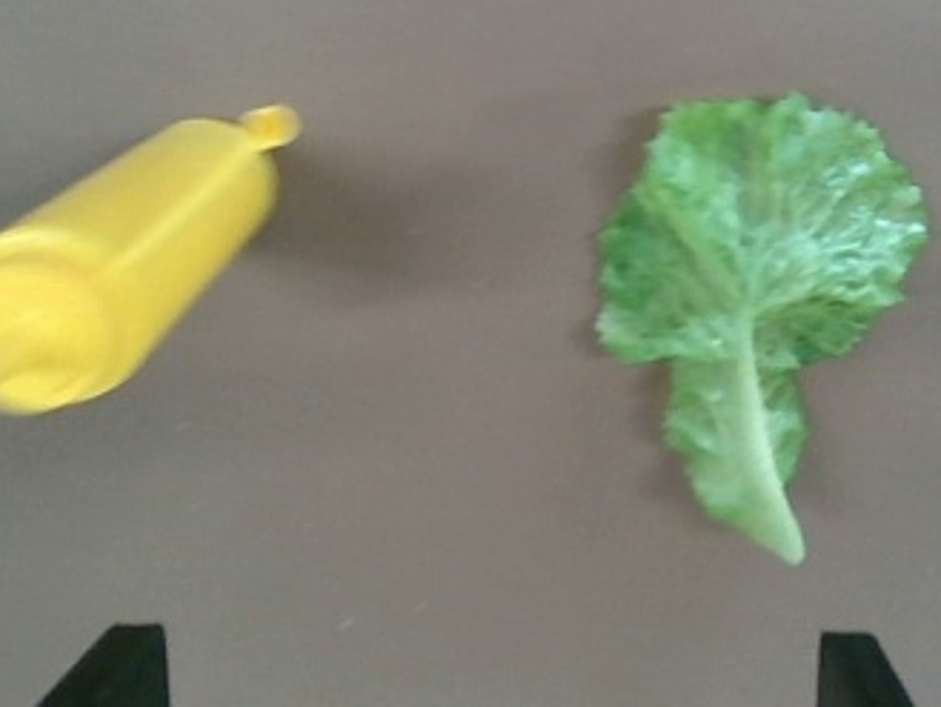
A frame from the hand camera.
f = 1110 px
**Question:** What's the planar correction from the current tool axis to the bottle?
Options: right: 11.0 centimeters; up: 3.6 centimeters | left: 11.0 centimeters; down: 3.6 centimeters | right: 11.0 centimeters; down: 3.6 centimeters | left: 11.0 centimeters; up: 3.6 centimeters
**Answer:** left: 11.0 centimeters; up: 3.6 centimeters

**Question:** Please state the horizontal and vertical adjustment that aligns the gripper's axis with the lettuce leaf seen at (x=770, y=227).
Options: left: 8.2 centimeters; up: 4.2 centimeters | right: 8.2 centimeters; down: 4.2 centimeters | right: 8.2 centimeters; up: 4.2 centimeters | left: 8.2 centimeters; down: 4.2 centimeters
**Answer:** right: 8.2 centimeters; up: 4.2 centimeters

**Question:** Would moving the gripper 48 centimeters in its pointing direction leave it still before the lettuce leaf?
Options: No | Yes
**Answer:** No

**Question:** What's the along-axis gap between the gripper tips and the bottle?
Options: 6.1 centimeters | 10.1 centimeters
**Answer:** 10.1 centimeters

